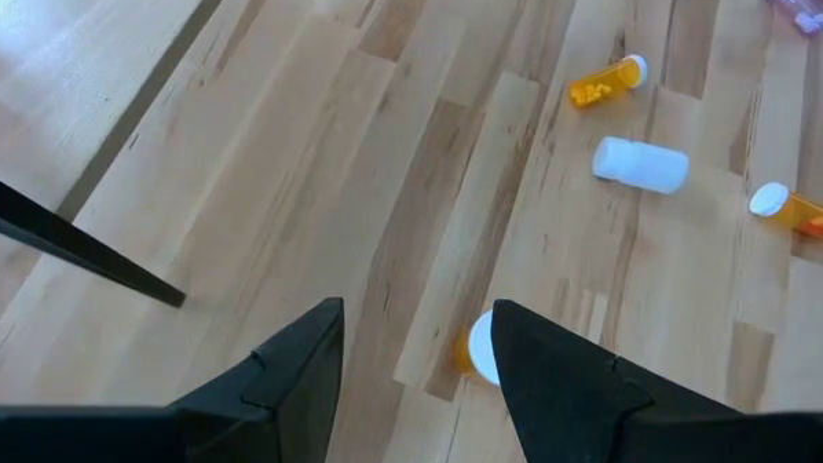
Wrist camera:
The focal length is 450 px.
**Question:** To have my jaws aim straight at the orange white-capped bottle at (622, 76), which way in my camera view: up or down?
**Answer:** up

**Question:** How far should the hand move laterally to line up with the orange white-capped bottle at (622, 76), in inches? Number only. Use signs: + is left.
**Answer:** -7.6

**Question:** How far is the white bottle at (647, 166) from the end of the gripper fingers, in inches? Number only.
**Answer:** 12.2

